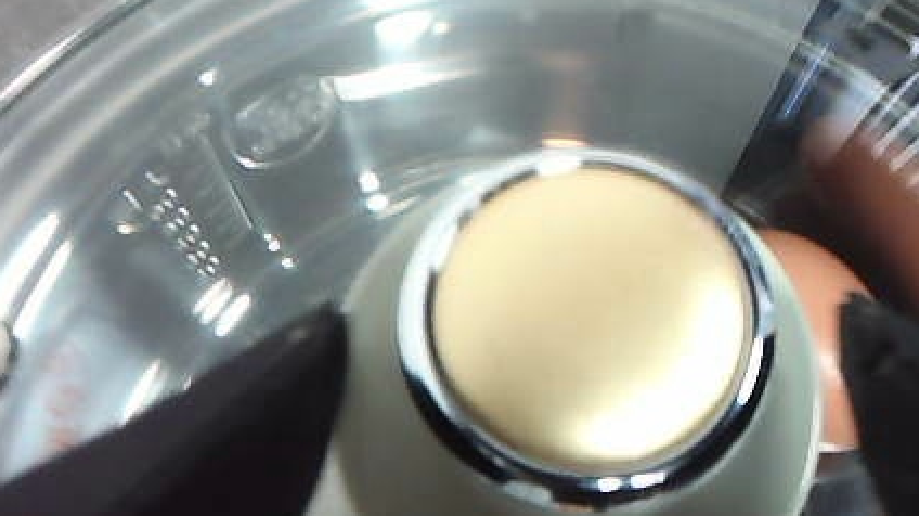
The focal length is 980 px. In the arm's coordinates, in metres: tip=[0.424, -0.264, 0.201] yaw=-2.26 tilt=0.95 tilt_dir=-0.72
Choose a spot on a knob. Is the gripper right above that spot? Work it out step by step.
Knob: pixel (592, 315)
Spot straight below the gripper: (592, 330)
Error right in the picture ≈ 0.000 m
Error up in the picture ≈ -0.004 m
Picture right, in the arm's axes = (cos(yaw), sin(yaw)) = (cos(-2.26), sin(-2.26)) = (-0.636, -0.772)
Picture up, in the arm's axes = (-sin(yaw), cos(yaw)) = (0.772, -0.636)
Move = error right × picture right + error up × picture up = 0.000 × (-0.636, -0.772) + (-0.004) × (0.772, -0.636) = (-0.003, 0.003) m
Target = tip + move = (0.424, -0.264) + (-0.003, 0.003) = (0.421, -0.261) m
Distance to move = √((-0.003)² + 0.003²) = 0.004 m
Lined up (within 0.02 m)? 0.004 < 0.02, so yes
